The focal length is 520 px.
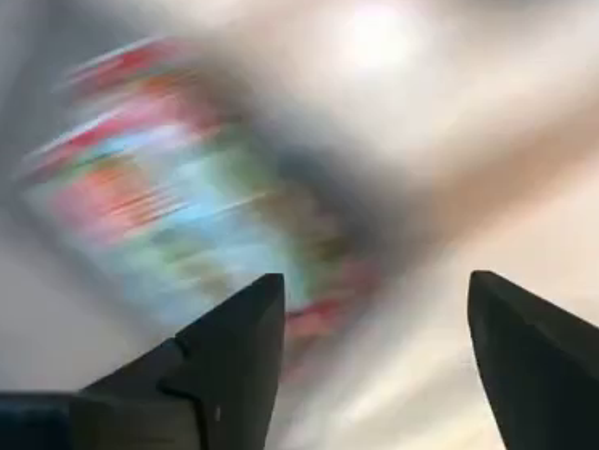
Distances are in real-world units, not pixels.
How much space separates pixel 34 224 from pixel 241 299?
182 mm

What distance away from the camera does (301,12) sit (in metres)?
0.20

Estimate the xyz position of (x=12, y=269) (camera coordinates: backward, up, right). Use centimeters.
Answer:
(-24.5, -2.0, -13.0)

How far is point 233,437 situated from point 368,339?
160 mm

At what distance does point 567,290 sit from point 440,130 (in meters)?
0.08

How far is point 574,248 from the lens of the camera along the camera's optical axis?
7.97 inches

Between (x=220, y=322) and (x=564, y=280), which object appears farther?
(x=564, y=280)

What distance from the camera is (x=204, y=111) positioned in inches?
8.53

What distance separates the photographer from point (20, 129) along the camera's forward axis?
0.756ft

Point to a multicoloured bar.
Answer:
(185, 188)

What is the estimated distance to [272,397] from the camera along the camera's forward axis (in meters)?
0.09

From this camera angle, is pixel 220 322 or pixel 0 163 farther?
pixel 0 163

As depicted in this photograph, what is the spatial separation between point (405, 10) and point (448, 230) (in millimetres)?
89

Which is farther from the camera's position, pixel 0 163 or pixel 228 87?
pixel 0 163

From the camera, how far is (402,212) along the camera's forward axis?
21.2 centimetres

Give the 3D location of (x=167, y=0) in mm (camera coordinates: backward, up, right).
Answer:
(-210, 91, -53)

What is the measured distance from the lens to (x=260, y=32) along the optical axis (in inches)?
8.14

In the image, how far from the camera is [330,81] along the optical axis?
20.6 centimetres
